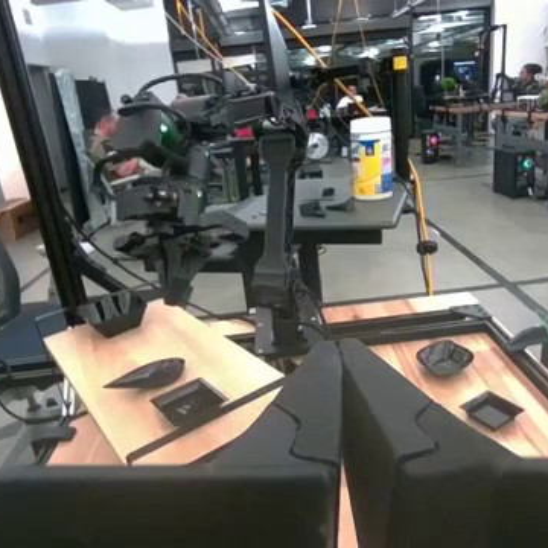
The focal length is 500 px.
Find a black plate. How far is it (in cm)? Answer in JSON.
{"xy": [489, 408], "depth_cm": 69.2}
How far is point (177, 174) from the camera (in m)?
0.595
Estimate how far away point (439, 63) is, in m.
5.821
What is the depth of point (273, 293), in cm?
86.5
